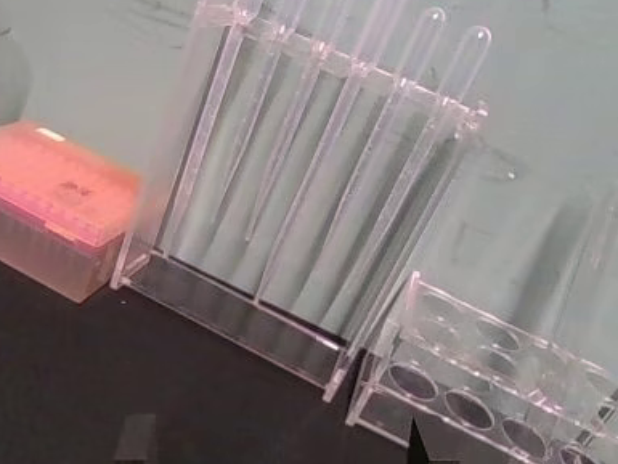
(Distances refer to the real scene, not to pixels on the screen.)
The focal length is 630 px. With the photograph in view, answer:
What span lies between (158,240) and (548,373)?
264mm

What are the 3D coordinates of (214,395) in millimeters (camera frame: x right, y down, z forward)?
(-52, 89, 342)

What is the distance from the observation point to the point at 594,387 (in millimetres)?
408

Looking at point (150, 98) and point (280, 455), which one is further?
point (150, 98)

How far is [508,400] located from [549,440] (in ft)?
0.11

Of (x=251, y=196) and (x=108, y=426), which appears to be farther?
(x=251, y=196)

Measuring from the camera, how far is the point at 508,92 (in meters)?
0.36

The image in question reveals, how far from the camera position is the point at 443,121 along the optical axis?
1.110 ft

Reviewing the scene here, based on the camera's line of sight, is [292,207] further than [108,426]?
Yes

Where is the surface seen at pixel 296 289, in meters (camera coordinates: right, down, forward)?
(-0.010, 0.040, 0.436)

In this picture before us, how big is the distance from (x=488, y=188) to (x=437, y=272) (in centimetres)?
6.2

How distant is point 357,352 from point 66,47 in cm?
28.3

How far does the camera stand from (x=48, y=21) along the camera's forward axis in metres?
0.41

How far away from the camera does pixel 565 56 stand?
0.35m

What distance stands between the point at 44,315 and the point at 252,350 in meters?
0.12

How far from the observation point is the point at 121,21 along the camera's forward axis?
1.311 feet

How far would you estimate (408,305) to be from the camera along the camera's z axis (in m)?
0.37

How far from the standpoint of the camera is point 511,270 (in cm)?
40.1

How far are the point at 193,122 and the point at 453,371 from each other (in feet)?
0.74

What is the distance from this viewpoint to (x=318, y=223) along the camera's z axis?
16.34 inches

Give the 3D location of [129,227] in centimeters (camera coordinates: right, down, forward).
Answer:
(-10.9, -0.3, 37.4)
